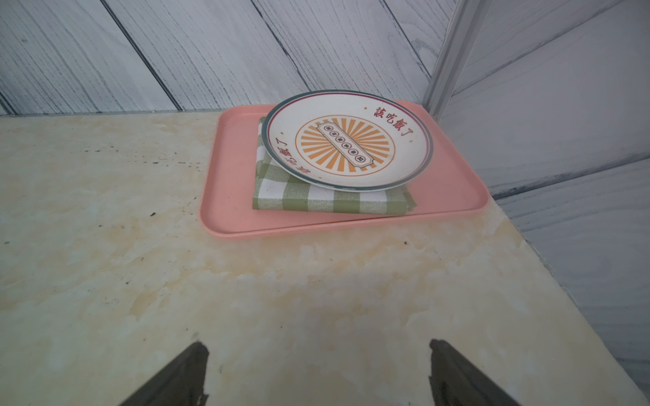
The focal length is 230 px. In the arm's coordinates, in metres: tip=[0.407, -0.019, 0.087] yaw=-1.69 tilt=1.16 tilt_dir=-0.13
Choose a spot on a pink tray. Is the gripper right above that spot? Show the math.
Pink tray: at (448, 190)
Going straight down, the gripper lands at: (316, 375)
Gap right in the image ≈ 0.150 m
Gap up in the image ≈ 0.171 m
Image right, in the arm's axes = (cos(yaw), sin(yaw)) = (cos(-1.69), sin(-1.69)) = (-0.119, -0.993)
Image up, in the arm's axes = (-sin(yaw), cos(yaw)) = (0.993, -0.119)
Move = gap right × image right + gap up × image up = 0.150 × (-0.119, -0.993) + 0.171 × (0.993, -0.119) = (0.152, -0.169) m
Goal = tip + move = (0.407, -0.019) + (0.152, -0.169) = (0.559, -0.188) m
Length of the move = √(0.152² + (-0.169)²) = 0.227 m
Lined up (within 0.02 m)? 0.227 ≥ 0.02, so no
